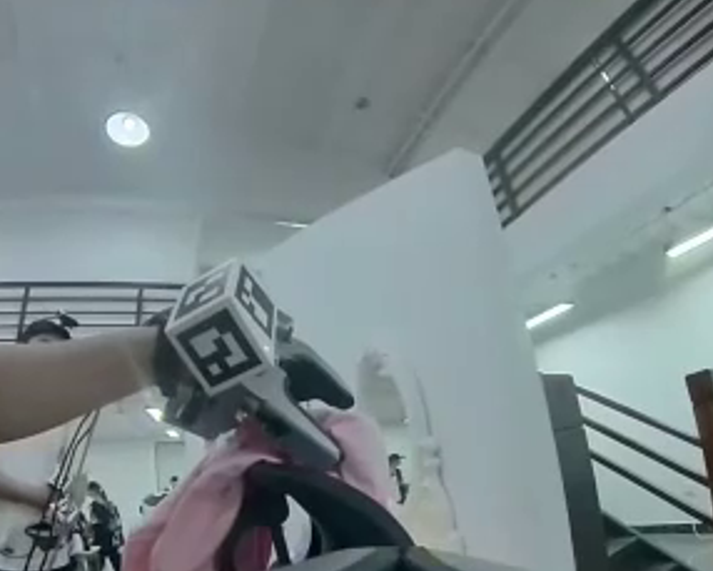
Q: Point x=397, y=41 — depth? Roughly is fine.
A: approx. 5.1 m
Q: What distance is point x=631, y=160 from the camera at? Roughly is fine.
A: approx. 2.2 m
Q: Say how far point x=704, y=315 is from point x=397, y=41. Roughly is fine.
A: approx. 5.1 m
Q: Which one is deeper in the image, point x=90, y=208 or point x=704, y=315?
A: point x=90, y=208
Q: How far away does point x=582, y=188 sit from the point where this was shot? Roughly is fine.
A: approx. 2.5 m
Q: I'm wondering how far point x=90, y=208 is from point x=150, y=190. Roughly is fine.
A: approx. 1.1 m
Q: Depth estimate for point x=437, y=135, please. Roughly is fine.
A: approx. 6.5 m
